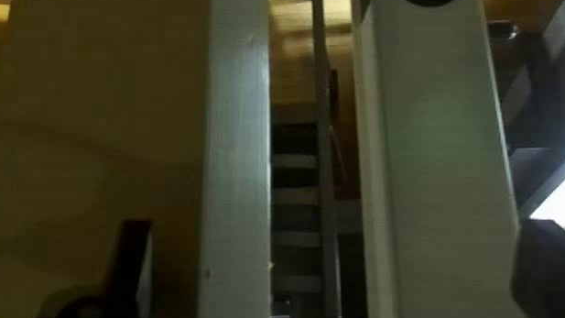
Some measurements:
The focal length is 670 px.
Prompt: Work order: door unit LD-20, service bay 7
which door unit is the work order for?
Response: The work order is for door unit LD-20.

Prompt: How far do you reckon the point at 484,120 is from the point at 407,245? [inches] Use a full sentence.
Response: The actual distance between the point at 484,120 and the point at 407,245 is close to 6 in.

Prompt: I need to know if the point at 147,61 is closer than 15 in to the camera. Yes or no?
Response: Yes

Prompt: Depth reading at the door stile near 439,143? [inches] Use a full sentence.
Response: From the look of it, the door stile near 439,143 is 24 in from the camera.

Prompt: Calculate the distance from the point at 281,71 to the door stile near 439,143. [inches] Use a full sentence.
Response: Taking depth into account, the point at 281,71 and the door stile near 439,143 are 67 in apart.

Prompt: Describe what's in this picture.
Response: A dim, slightly blurry close view of two pale upright panels with a narrow gap between them, showing dark slat-like shapes and warm yellowish-brown surfaces behind, with dark gripper parts at the edges.

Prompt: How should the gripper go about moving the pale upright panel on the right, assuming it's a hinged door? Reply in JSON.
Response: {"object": "pale upright panel on the right", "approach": "slow, along the edge facing the gap", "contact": "light push or hook on the edge", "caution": "check which way it swings and stop if it resists"}

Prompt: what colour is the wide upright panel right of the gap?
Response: It's a pale grey-green, close to off-white in this light.

